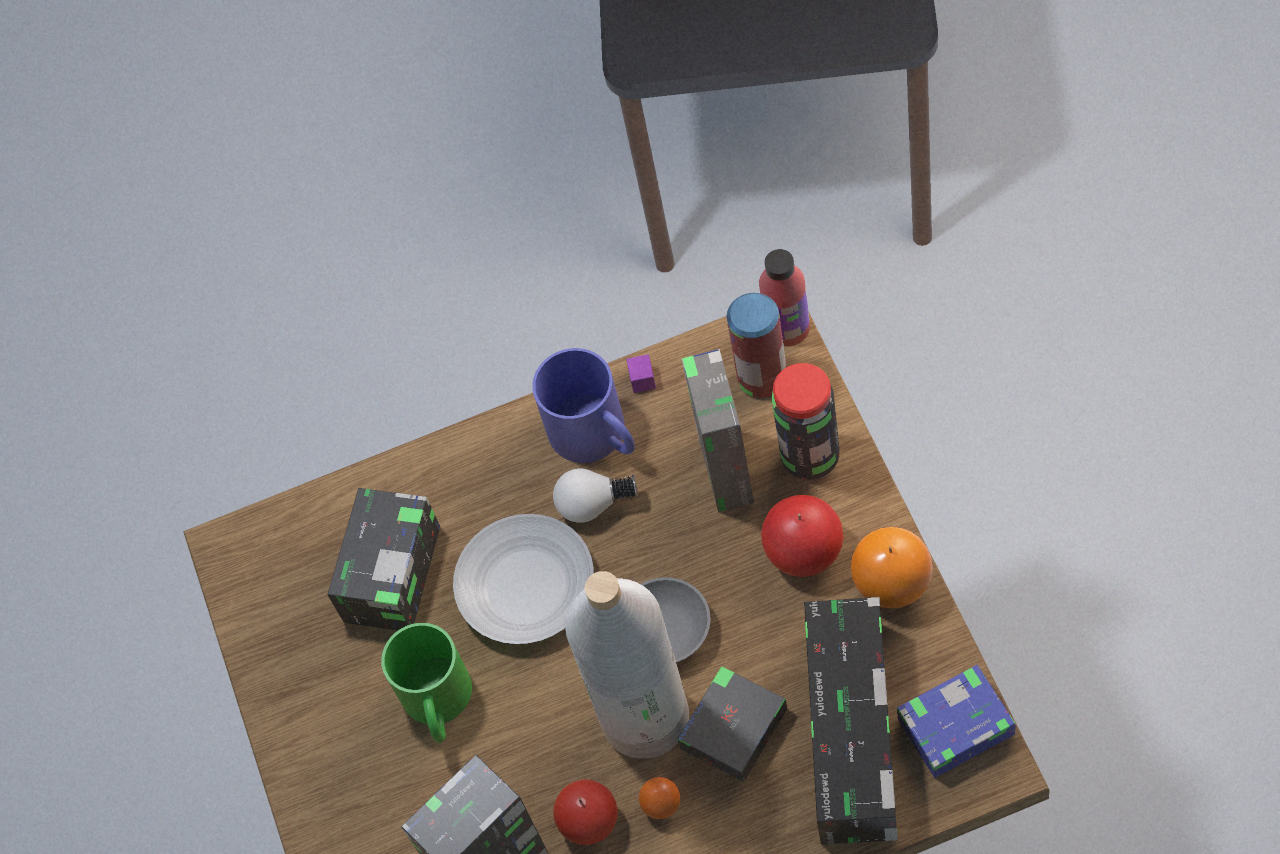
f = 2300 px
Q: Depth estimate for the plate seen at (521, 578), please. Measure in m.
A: 2.36 meters
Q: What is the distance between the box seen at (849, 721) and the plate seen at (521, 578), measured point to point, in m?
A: 0.39 meters
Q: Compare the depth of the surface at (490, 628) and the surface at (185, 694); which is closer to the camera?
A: the surface at (490, 628)
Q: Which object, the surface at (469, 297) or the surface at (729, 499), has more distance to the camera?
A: the surface at (469, 297)
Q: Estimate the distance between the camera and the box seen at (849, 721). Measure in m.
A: 2.18 meters
